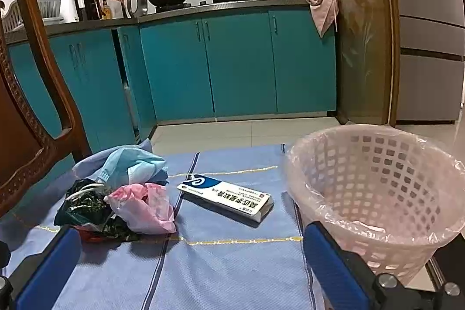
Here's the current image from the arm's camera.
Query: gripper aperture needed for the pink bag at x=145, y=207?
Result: 64mm
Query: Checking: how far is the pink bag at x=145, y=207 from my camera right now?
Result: 278mm
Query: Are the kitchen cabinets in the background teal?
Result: Yes, the cabinets in the background are teal.
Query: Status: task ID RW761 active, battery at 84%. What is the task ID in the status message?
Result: The task ID is RW761.
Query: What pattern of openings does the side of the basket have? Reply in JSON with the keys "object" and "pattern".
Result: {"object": "basket", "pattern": "grid of small holes"}
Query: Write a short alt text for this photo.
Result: A robot gripper's view of crumpled plastic bags, a small box and a lined basket on a blue cloth in a kitchen.
